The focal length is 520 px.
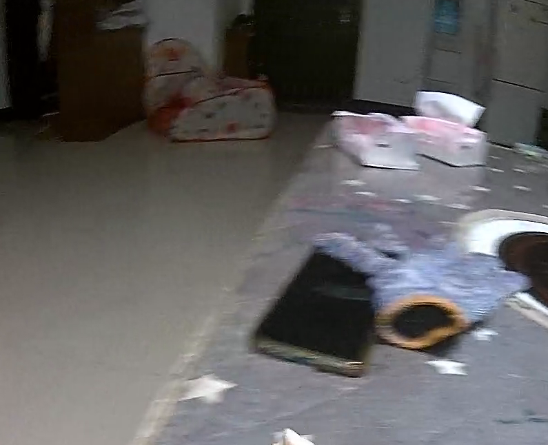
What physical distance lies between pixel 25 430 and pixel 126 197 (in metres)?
1.560

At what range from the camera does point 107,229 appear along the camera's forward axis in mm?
2131

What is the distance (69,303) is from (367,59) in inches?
152.30

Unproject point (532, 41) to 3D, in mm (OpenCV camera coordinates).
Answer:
(2207, -1698, 3898)

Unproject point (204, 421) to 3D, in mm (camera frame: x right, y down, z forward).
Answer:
(-37, 104, 253)

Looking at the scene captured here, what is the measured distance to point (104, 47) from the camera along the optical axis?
3.503 metres

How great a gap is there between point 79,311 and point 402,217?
1.271 m

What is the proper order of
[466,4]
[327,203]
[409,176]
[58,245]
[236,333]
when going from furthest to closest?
[466,4] → [58,245] → [409,176] → [327,203] → [236,333]

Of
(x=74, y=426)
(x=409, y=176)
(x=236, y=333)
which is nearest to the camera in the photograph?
(x=236, y=333)

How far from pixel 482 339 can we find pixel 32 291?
1.643 metres

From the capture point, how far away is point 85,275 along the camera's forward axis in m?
1.754

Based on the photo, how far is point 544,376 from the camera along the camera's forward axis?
304 mm

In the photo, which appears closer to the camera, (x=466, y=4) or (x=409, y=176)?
(x=409, y=176)

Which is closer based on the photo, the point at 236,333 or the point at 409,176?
the point at 236,333

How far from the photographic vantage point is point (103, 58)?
11.527 ft

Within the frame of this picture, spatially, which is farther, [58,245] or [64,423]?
[58,245]

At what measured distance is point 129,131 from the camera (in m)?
3.757

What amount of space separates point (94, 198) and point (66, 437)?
1.618 meters

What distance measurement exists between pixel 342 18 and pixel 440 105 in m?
4.117

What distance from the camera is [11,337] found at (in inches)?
54.62

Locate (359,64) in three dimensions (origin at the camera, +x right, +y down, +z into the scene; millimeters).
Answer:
(793, -1522, 4662)

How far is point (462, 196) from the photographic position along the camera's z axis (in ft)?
2.124

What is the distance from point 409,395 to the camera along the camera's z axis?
0.920 feet
